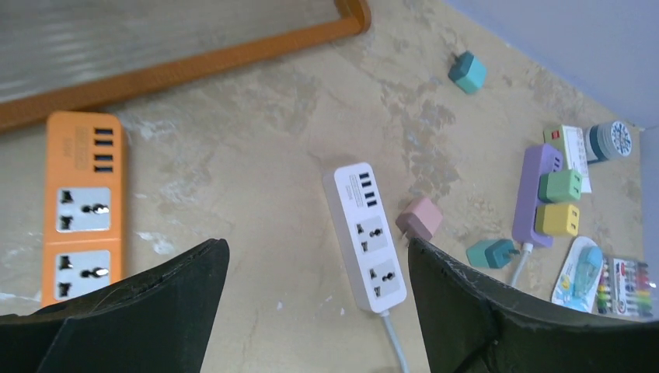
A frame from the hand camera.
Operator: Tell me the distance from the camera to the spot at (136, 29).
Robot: about 318 millimeters
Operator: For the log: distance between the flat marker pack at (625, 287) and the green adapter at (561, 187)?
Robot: about 286 millimeters
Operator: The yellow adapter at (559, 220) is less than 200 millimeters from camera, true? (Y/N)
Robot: N
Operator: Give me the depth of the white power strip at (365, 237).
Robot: about 354 millimeters
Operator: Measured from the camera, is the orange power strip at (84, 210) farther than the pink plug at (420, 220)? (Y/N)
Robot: N
